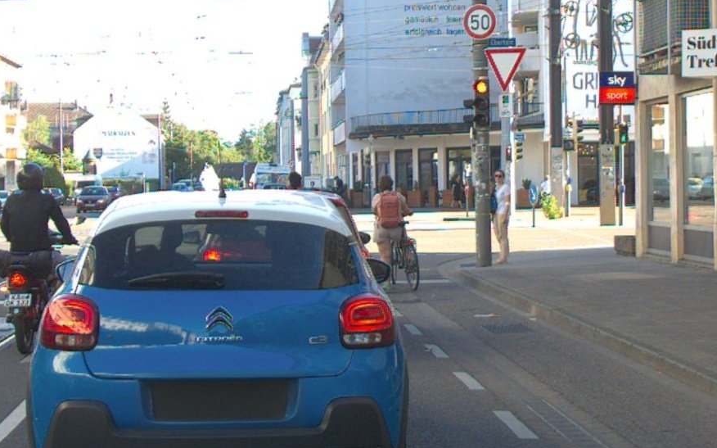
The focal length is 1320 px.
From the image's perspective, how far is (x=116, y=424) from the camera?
17.9 feet

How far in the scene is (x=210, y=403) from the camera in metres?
5.50

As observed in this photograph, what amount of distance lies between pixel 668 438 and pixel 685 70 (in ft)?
34.3

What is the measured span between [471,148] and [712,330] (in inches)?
2251

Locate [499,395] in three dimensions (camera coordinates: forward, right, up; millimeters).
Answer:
(9910, 1052, -1216)

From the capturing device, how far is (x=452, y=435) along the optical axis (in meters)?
8.39

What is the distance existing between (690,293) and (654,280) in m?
1.88

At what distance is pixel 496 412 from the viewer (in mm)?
9154

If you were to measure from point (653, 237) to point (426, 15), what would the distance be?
52264 mm

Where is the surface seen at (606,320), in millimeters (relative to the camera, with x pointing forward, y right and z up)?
(13516, 2531, -941)

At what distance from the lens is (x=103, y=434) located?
5513 millimetres

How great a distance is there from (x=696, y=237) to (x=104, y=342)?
16198mm

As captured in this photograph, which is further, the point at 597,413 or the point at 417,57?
the point at 417,57

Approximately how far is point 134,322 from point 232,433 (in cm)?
61

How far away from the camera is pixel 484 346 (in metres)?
13.1

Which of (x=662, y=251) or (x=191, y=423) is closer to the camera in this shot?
(x=191, y=423)

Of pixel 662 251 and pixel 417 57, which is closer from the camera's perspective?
pixel 662 251

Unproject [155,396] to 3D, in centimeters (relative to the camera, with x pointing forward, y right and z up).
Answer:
(549, -84, -68)

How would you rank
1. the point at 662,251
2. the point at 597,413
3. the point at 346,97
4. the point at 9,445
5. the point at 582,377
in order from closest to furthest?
the point at 9,445
the point at 597,413
the point at 582,377
the point at 662,251
the point at 346,97

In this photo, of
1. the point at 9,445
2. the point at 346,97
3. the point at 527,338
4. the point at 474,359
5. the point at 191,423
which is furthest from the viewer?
the point at 346,97

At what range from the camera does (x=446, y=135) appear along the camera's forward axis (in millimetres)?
70463

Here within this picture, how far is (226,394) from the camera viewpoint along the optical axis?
217 inches

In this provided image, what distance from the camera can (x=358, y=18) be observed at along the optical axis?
73906 millimetres
